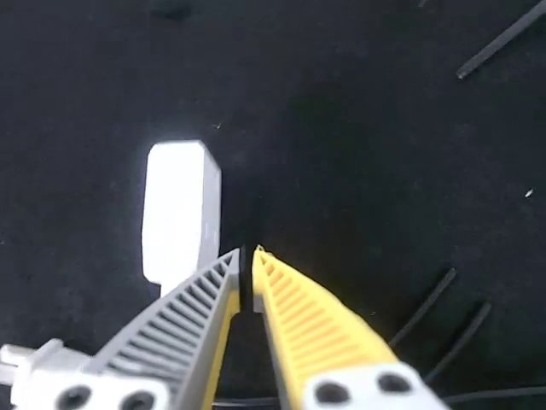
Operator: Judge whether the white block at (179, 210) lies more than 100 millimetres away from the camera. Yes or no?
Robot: Yes
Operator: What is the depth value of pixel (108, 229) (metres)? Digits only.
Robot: 0.168
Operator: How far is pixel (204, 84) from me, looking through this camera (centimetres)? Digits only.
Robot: 19.3
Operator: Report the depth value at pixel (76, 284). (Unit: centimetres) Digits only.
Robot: 16.0
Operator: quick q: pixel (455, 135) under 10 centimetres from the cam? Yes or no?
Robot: No
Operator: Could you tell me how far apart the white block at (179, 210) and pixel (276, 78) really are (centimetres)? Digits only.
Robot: 9.1
